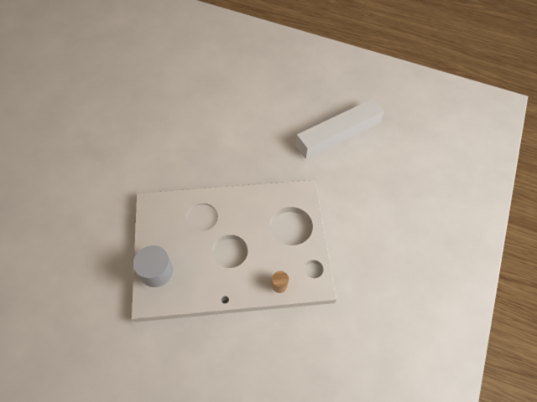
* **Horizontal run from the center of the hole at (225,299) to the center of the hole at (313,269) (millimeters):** 94
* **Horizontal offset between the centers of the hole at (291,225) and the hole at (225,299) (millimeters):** 106
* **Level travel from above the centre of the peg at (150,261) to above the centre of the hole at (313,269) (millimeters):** 159
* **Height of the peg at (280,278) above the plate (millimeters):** 18
